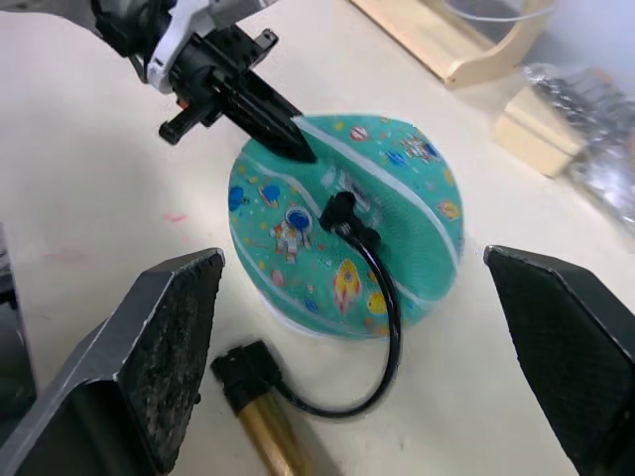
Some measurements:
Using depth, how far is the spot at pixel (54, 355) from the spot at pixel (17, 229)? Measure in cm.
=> Approx. 12 centimeters.
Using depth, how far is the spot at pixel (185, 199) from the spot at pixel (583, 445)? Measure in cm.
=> Approx. 35 centimeters.
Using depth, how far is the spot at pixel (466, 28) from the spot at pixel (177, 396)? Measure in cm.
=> Approx. 75 centimeters.
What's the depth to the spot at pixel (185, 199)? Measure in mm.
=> Approx. 363 millimeters.
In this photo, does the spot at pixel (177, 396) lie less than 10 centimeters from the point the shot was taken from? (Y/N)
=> Y.
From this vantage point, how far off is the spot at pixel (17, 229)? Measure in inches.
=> Approx. 12 inches.
